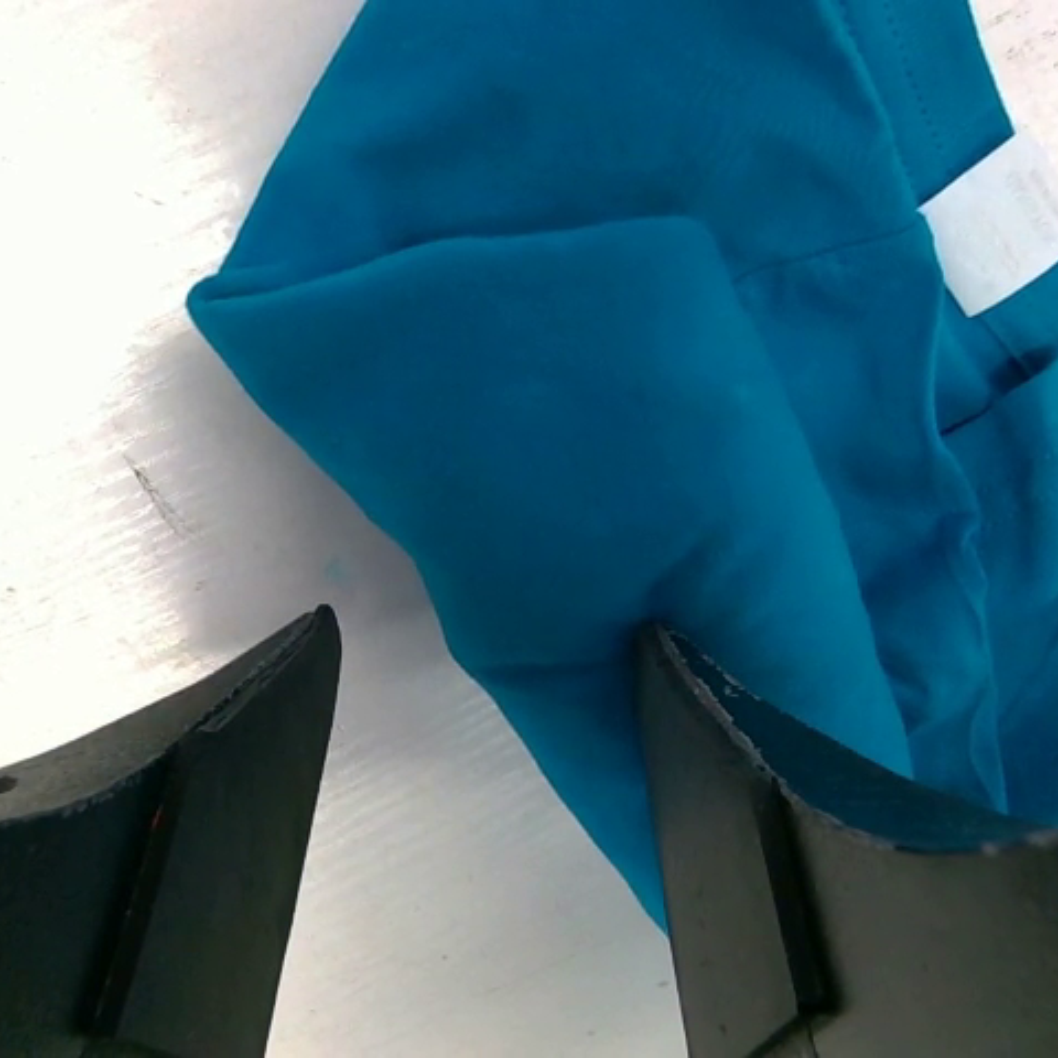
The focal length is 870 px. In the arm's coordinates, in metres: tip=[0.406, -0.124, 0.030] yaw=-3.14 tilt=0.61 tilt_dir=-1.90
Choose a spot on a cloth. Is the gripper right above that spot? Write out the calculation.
Cloth: pixel (655, 375)
Going straight down, the gripper lands at: (484, 637)
Error right in the image: about 0.024 m
Error up in the image: about 0.045 m
Image right, in the arm's axes = (cos(yaw), sin(yaw)) = (cos(-3.14), sin(-3.14)) = (-1.000, -0.002)
Image up, in the arm's axes = (-sin(yaw), cos(yaw)) = (0.002, -1.000)
Move = error right * image right + error up * image up = 0.024 * (-1.000, -0.002) + 0.045 * (0.002, -1.000) = (-0.024, -0.045) m
Target = tip + move = (0.406, -0.124) + (-0.024, -0.045) = (0.382, -0.169) m
Length of the move = sqrt((-0.024)^2 + (-0.045)^2) = 0.051 m
Lined up (within 0.02 m)? 0.051 >= 0.02, so no
